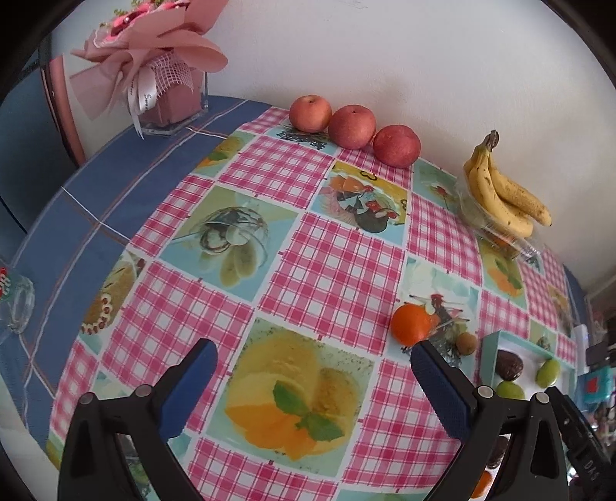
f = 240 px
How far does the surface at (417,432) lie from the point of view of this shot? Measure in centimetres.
17.1 cm
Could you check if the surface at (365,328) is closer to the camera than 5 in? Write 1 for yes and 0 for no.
0
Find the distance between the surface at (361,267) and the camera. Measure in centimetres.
24.4 cm
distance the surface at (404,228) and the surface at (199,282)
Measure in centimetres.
24.1 cm
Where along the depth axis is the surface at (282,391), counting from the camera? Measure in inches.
6.9 in
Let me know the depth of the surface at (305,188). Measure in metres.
0.279 m
